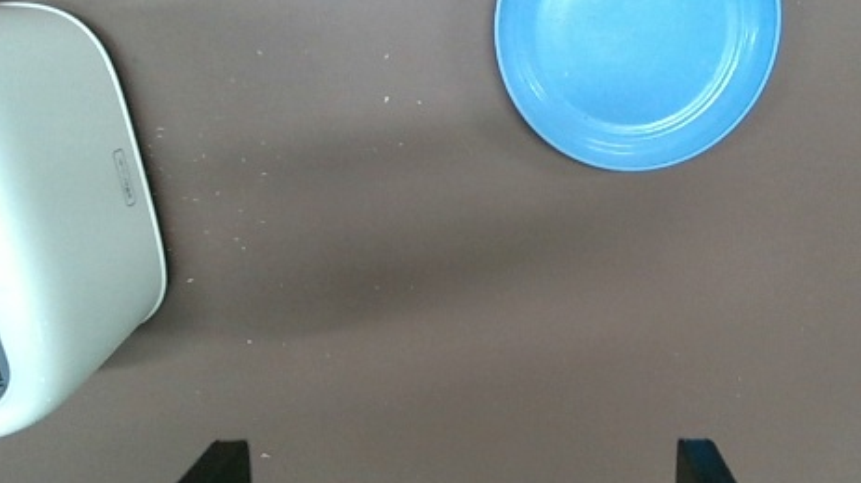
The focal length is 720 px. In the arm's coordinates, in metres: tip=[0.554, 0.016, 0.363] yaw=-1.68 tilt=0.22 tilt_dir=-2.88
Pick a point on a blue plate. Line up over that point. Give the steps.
Blue plate: at (638, 23)
Where the gripper would land: (455, 123)
Gap right in the picture ≈ 0.130 m
Gap up in the picture ≈ 0.069 m
Picture right, in the arm's axes = (cos(yaw), sin(yaw)) = (cos(-1.68), sin(-1.68)) = (-0.109, -0.994)
Picture up, in the arm's axes = (-sin(yaw), cos(yaw)) = (0.994, -0.109)
Move = gap right * picture right + gap up * picture up = 0.130 * (-0.109, -0.994) + 0.069 * (0.994, -0.109) = (0.054, -0.137) m
New position = tip + move = (0.554, 0.016) + (0.054, -0.137) = (0.608, -0.121) m
Distance to move = sqrt(0.054^2 + (-0.137)^2) = 0.147 m
Lined up before the move (within 0.02 m)? 0.147 >= 0.02, so no
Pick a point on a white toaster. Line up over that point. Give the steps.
White toaster: at (43, 195)
Where the gripper would land: (455, 123)
Gap right in the picture ≈ -0.215 m
Gap up in the picture ≈ -0.002 m
Picture right, in the arm's axes = (cos(yaw), sin(yaw)) = (cos(-1.68), sin(-1.68)) = (-0.109, -0.994)
Picture up, in the arm's axes = (-sin(yaw), cos(yaw)) = (0.994, -0.109)
Move = gap right * picture right + gap up * picture up = -0.215 * (-0.109, -0.994) + (-0.002) * (0.994, -0.109) = (0.021, 0.214) m
New position = tip + move = (0.554, 0.016) + (0.021, 0.214) = (0.575, 0.230) m
Distance to move = sqrt(0.021^2 + 0.214^2) = 0.215 m
Lined up before the move (within 0.02 m)? 0.215 >= 0.02, so no
